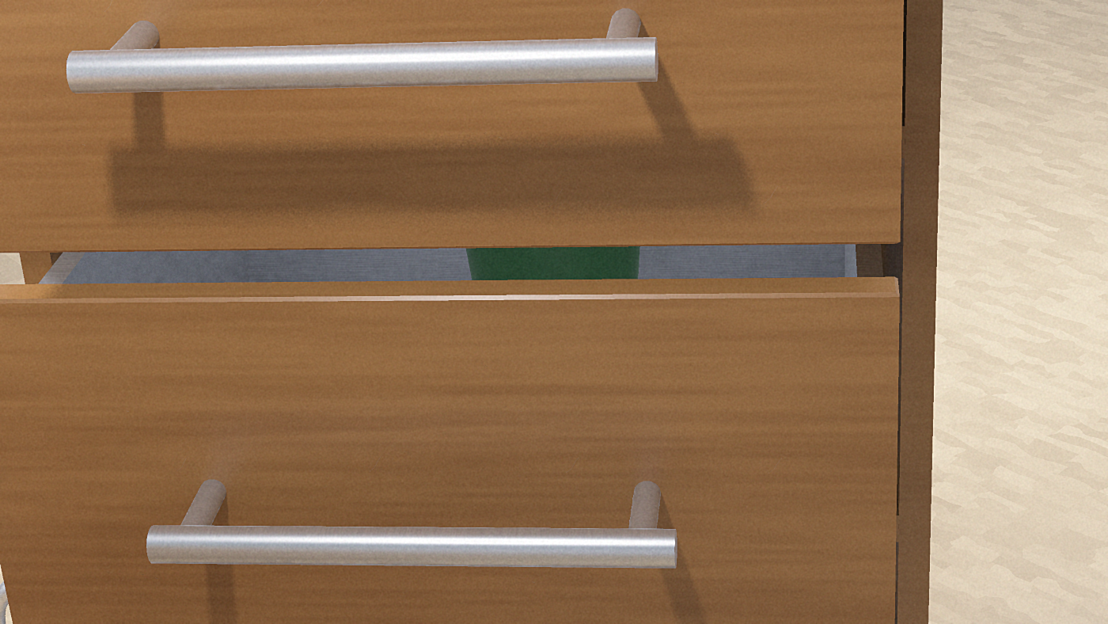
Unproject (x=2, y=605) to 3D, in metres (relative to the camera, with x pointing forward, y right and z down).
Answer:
(1.103, -0.299, 0.159)

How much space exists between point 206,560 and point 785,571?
16.9cm

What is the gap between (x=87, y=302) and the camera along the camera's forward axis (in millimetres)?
587

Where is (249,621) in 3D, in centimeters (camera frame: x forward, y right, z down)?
(63.0, -9.4, 9.6)

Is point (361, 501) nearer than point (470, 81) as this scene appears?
No

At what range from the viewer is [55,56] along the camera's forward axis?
556 mm

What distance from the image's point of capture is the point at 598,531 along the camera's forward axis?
56.6cm

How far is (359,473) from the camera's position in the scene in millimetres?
602

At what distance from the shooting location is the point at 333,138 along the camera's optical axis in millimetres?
558

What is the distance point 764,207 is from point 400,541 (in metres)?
0.138

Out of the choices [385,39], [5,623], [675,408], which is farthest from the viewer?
[5,623]

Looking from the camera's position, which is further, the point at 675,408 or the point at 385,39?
the point at 675,408

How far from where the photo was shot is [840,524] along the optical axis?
592mm

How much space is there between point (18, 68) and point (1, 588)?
1.978ft

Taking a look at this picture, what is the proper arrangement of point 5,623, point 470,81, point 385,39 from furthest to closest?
point 5,623 > point 385,39 > point 470,81

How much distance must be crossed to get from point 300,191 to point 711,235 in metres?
0.115

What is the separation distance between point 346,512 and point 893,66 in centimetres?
21.1

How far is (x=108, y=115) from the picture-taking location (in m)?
0.562

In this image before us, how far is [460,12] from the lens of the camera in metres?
0.538

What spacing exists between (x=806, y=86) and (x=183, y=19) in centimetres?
16.8

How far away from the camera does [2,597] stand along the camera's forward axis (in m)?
1.100

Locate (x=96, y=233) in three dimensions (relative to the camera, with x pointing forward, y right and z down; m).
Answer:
(0.579, -0.130, -0.022)
